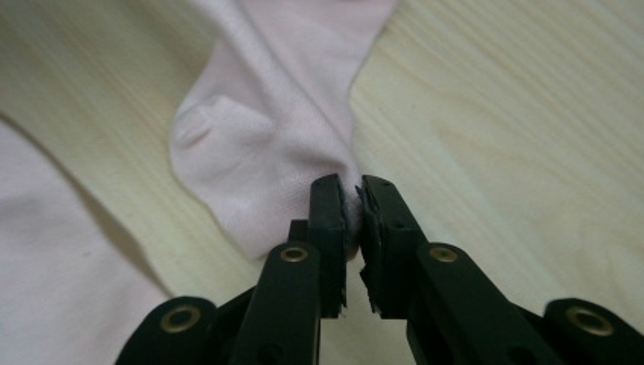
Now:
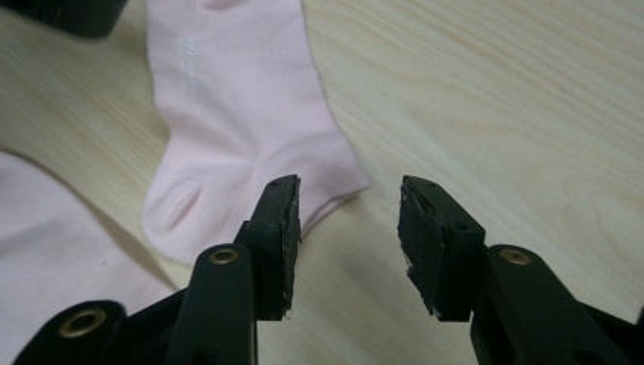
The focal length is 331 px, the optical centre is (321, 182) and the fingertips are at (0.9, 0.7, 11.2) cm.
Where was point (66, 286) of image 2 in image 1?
[38, 276]
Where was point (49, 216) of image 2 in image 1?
[25, 190]
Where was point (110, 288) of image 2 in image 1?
[90, 283]
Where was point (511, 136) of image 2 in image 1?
[535, 170]
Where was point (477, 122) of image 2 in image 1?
[504, 151]
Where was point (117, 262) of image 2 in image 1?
[102, 254]
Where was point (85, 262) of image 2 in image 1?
[64, 250]
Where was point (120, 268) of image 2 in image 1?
[105, 262]
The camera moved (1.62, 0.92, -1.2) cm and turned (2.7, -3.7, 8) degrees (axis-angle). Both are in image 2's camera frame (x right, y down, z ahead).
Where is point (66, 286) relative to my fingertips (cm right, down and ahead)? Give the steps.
Same point in image 1: (38, 276)
Lens distortion: small
Without the rotation = (38, 276) rotated by (-2.7, 3.7, -8) degrees = (85, 324)
Shift in y = 324 - 286 = 38 px
Pixels from centre = 324 - 182 = 142 px
Depth = (focal length × move down - pixels from centre × move ahead) / shift = (331 × 0.92 - 142 × (-1.2)) / 38 = (304.52 - (-170.4)) / 38 = 474.92 / 38 = 12.5 cm
Right of the camera = (x - centre x) × depth / focal length = (66 - 321) × 12.5 / 331 = -9.6 cm
Down from the camera = (y - centre y) × depth / focal length = (286 - 182) × 12.5 / 331 = 3.9 cm
Offset = (right, down, depth) - fingertips = (-9.6, 3.9, 12.5) - (0.9, 0.7, 11.2) = (-10.5, 3.2, 1.3) cm
Is that point where the fingertips would close? no
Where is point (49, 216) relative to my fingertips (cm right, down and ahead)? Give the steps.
Same point in image 1: (25, 190)
Lens distortion: small
Without the rotation = (25, 190) rotated by (-2.7, 3.7, -8) degrees = (65, 243)
Shift in y = 243 - 216 = 27 px
Pixels from centre = 243 - 182 = 61 px
Depth = (focal length × move down - pixels from centre × move ahead) / shift = (331 × 0.92 - 61 × (-1.2)) / 27 = (304.52 - (-73.2)) / 27 = 377.72 / 27 = 14.0 cm
Right of the camera = (x - centre x) × depth / focal length = (49 - 321) × 14.0 / 331 = -11.5 cm
Down from the camera = (y - centre y) × depth / focal length = (216 - 182) × 14.0 / 331 = 1.4 cm
Offset = (right, down, depth) - fingertips = (-11.5, 1.4, 14.0) - (0.9, 0.7, 11.2) = (-12.4, 0.7, 2.8) cm
Is that point where the fingertips would close? no
